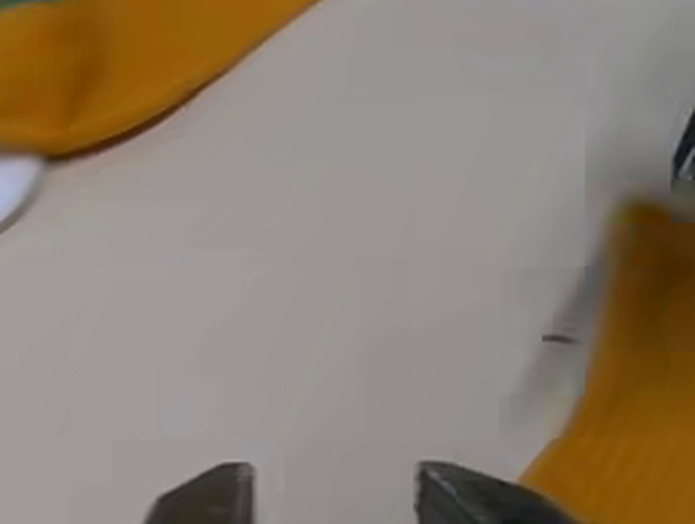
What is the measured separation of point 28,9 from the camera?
269 mm

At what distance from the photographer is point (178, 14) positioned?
0.307 metres

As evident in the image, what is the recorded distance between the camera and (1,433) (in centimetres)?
19.3

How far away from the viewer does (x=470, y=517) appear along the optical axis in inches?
3.29

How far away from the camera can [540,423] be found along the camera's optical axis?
202 mm

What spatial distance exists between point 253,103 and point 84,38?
4.7cm

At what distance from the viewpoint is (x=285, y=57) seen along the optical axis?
1.026 feet

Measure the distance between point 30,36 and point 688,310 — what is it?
0.544 feet

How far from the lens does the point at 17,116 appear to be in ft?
0.844

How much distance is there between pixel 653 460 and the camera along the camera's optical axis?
0.192 m

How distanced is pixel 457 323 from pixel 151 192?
83 millimetres

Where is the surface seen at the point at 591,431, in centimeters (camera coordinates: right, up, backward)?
(4.4, -3.1, -19.8)

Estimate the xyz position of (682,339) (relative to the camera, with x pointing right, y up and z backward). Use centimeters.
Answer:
(6.6, -1.6, -21.9)

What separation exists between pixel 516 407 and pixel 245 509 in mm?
126

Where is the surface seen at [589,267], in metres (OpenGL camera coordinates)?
(0.052, -0.002, -0.241)

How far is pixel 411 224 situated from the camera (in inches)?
9.89
